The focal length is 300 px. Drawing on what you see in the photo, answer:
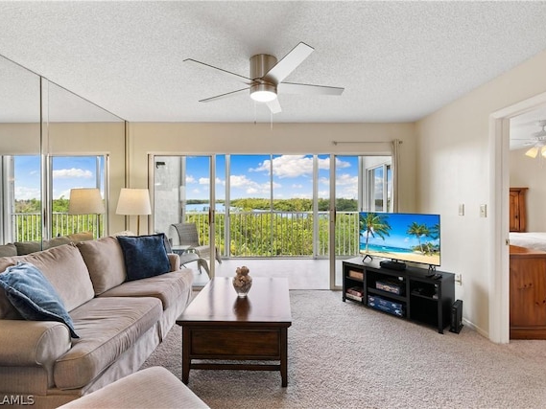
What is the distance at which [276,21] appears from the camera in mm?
1794

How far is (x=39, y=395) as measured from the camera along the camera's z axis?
5.26ft

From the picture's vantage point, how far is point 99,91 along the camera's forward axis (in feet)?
9.80

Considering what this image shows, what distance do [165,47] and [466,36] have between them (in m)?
2.04

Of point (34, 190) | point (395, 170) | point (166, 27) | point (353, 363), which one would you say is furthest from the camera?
point (395, 170)

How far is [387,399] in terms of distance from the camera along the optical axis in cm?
188

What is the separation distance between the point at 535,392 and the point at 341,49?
8.68ft

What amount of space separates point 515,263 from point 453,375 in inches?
53.9

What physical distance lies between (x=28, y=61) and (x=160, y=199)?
89.4 inches

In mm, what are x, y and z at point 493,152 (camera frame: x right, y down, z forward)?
(1971, -462, 2682)

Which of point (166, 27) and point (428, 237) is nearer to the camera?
point (166, 27)

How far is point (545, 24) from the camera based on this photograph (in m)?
1.85

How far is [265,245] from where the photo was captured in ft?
20.9

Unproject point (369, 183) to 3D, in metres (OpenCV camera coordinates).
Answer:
(1.47, -0.32, 4.56)

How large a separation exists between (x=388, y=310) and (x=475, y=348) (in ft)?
2.86

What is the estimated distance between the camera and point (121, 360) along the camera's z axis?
2001mm

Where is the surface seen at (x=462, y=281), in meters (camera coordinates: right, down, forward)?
(2.01, 0.81, 3.17)

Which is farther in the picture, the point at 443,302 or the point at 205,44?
the point at 443,302

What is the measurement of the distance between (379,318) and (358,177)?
85.0 inches

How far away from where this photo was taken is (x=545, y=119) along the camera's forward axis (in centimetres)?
387

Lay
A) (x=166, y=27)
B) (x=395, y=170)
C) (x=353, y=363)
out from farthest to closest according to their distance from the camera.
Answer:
(x=395, y=170), (x=353, y=363), (x=166, y=27)

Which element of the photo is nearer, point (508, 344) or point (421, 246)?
point (508, 344)

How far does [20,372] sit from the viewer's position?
1.60 metres
